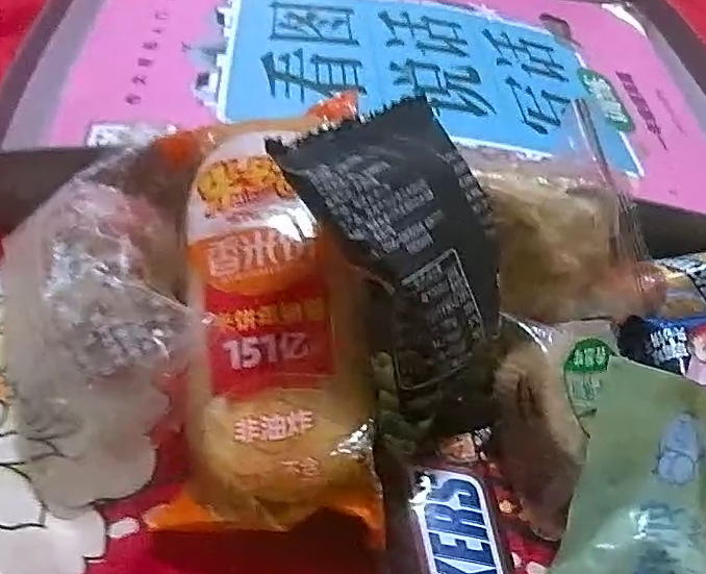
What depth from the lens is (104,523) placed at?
0.410 ft

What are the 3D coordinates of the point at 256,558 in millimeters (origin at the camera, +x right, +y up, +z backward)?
(-22, -57, -128)

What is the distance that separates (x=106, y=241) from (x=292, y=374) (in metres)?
0.047

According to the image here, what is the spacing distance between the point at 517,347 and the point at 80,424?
0.318ft

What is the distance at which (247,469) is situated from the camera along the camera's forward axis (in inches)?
4.62

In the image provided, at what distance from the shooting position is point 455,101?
247 mm

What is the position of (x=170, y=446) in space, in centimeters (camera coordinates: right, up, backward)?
(-4.2, -3.4, -13.8)

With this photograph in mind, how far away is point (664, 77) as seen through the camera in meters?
0.313

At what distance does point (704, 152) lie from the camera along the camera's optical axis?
0.276m

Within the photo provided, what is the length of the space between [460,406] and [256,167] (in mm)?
68

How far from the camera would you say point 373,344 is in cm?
12.2

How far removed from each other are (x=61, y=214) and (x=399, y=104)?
0.075 m

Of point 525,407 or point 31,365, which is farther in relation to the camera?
point 525,407

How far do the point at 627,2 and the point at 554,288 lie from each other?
0.290 metres

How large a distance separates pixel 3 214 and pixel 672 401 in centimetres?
18.3

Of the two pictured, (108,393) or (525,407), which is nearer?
(108,393)

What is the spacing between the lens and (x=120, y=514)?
12.7 centimetres

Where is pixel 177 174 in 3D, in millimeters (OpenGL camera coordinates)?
(-40, 27, -143)

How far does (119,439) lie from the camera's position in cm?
12.5

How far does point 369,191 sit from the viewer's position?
0.360 feet
